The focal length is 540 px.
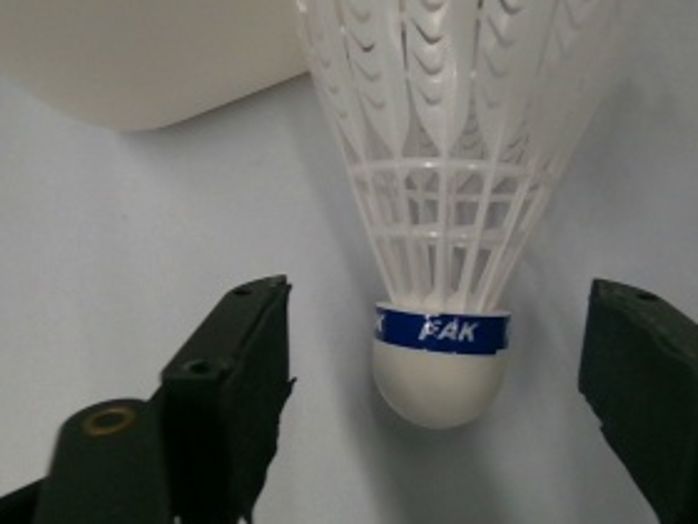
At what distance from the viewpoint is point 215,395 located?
68mm

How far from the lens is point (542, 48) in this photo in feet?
0.233

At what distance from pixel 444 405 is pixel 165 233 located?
9.5 centimetres

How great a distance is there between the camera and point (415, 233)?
0.259 feet

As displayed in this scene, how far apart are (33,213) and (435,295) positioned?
0.132 metres

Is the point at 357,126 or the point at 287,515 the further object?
the point at 287,515

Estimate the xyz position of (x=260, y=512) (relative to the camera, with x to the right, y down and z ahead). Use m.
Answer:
(-0.019, 0.055, 0.118)

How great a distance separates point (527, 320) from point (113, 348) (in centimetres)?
10.2

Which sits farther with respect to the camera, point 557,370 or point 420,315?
point 557,370

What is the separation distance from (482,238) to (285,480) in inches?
2.90

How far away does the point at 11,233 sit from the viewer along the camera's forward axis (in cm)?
16.0

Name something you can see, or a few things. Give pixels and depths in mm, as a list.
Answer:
- shuttlecock (442,200): 77 mm

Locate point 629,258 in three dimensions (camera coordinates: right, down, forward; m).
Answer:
(0.060, -0.001, 0.112)

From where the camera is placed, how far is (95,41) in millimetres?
111

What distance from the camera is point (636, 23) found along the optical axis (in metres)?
0.126

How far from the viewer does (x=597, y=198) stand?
0.386 feet

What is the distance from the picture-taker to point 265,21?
0.375 ft

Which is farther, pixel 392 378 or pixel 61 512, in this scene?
pixel 392 378
